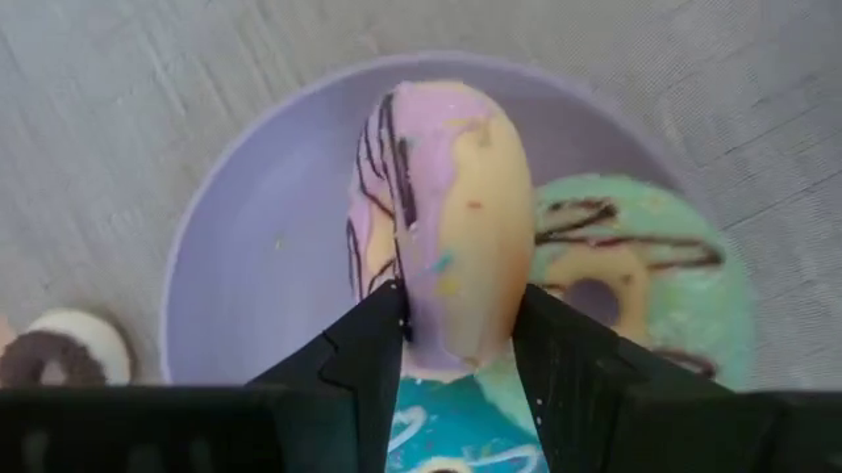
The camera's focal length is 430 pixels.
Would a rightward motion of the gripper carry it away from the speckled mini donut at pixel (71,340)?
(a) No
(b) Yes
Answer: b
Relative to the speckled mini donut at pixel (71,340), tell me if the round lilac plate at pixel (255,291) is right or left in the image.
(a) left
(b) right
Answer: b
